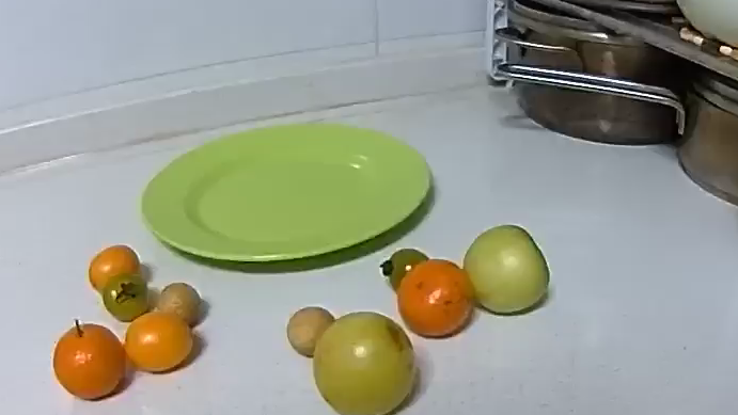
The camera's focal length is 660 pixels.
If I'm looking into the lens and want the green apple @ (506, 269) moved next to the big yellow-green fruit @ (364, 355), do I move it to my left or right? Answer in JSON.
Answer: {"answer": "right"}
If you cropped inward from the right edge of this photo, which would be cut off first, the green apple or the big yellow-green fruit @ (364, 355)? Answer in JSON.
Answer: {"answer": "the green apple"}
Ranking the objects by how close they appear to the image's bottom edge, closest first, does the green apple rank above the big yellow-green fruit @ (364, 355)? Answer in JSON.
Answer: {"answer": "no"}
